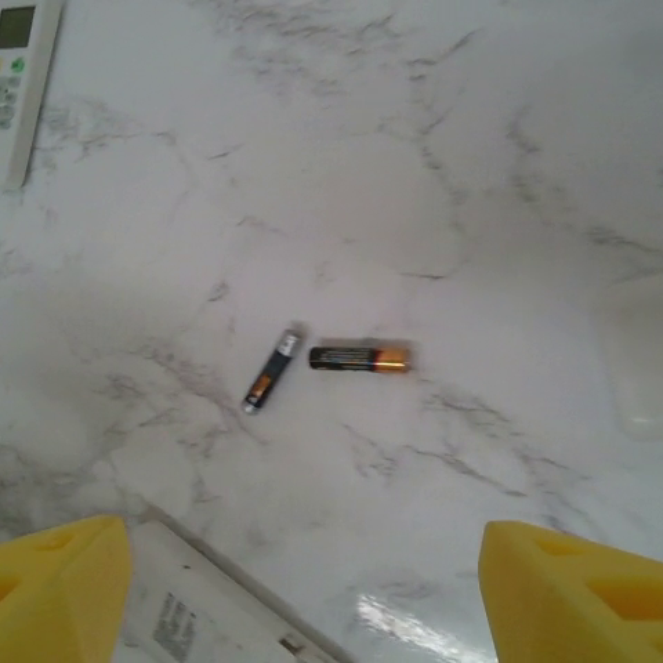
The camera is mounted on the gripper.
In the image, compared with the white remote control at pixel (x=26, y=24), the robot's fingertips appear lower.
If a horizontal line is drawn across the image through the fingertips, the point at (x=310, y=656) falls below it.
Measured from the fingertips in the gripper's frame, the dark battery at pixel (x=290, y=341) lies 7 mm left, 32 mm down and 150 mm forward.
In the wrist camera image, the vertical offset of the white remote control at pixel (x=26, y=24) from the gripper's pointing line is 110 mm up.
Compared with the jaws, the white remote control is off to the left.
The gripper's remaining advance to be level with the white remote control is 326 mm.
